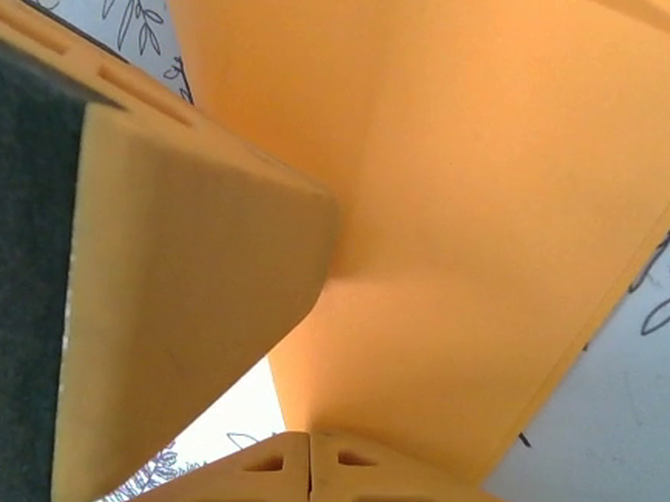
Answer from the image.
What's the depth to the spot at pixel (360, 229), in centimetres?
8.4 centimetres
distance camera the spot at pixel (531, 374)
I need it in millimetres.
78 millimetres
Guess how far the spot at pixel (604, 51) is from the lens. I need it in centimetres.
6.7 centimetres
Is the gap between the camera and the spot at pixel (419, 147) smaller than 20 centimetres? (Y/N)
Y
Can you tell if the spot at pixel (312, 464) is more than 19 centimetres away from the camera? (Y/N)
N
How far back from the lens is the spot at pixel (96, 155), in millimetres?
39 millimetres
